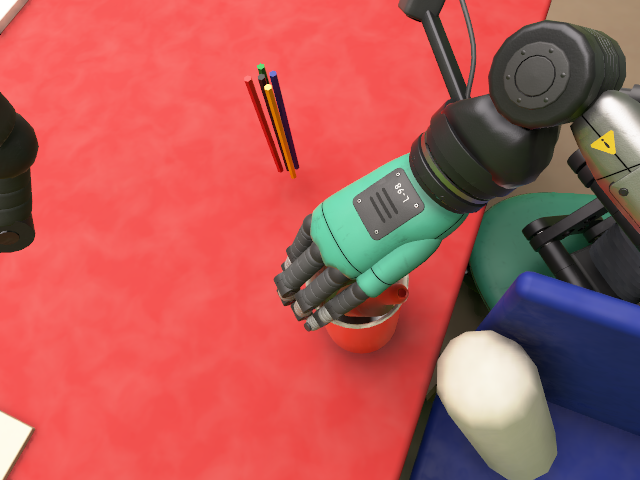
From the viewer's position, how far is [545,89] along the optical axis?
22.7 centimetres

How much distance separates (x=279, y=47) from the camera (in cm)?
76.2

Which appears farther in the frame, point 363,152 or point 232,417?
point 363,152

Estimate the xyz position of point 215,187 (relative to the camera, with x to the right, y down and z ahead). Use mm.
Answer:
(-144, -72, 671)

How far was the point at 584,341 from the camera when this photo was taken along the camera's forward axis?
488 millimetres

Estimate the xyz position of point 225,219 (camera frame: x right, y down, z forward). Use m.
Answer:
(-0.126, -0.027, 0.649)

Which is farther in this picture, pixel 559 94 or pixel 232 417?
pixel 232 417

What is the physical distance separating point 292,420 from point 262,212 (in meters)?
0.263

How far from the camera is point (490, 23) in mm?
737

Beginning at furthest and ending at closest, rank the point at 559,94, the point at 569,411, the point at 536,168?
the point at 569,411
the point at 536,168
the point at 559,94

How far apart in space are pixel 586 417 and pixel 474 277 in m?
0.406

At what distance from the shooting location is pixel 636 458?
2.426 feet

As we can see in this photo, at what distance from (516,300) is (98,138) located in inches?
24.25

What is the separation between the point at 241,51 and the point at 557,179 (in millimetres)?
1085

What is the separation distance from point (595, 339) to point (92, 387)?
55.0 centimetres

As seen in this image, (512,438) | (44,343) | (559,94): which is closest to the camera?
(559,94)

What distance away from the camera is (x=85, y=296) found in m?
0.625

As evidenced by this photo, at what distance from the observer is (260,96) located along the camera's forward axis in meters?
0.727

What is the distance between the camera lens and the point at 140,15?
0.825 metres

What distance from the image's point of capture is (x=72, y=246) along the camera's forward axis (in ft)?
2.155

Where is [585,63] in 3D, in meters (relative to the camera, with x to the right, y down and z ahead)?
(0.117, -0.078, 0.215)

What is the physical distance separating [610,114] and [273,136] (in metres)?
0.515

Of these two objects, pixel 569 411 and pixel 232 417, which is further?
pixel 569 411
